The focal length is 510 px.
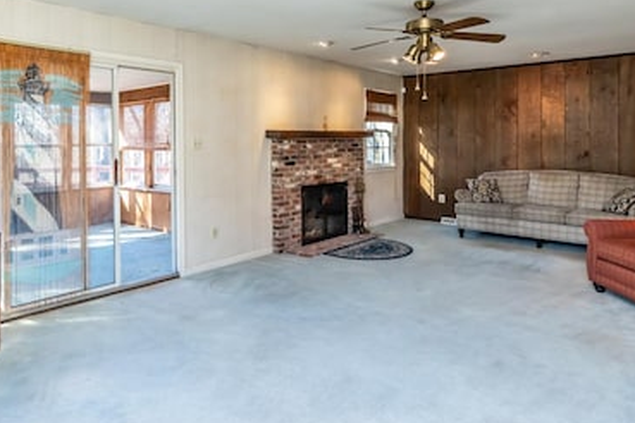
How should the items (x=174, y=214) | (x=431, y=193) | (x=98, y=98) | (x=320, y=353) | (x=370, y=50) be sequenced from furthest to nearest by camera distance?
(x=431, y=193)
(x=370, y=50)
(x=174, y=214)
(x=98, y=98)
(x=320, y=353)

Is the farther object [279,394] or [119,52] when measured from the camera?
[119,52]

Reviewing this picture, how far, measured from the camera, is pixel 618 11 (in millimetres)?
4287

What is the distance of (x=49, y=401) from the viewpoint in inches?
105

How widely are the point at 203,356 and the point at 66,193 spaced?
1806 mm

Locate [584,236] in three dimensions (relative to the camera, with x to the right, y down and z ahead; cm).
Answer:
(308, 26, 619)

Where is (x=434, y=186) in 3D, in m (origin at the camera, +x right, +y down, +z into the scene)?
(1.82, -0.42, 8.17)

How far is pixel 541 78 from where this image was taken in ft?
23.1

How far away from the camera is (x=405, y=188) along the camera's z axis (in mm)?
8508

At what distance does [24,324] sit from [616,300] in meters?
4.59

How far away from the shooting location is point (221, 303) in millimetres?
4198

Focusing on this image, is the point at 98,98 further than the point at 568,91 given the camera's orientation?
No

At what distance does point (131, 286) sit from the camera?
15.0ft

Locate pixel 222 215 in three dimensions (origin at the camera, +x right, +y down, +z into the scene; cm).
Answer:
(-101, 3, 540)

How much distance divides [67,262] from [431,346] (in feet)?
9.30

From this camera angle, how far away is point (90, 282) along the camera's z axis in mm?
4407

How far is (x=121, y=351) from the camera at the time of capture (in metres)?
3.25

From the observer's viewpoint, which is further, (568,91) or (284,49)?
(568,91)

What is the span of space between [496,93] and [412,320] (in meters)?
4.77

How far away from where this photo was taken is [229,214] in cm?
548

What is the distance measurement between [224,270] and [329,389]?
2.63m

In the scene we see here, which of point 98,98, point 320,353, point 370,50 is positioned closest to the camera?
point 320,353

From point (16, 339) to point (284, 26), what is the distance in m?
3.32
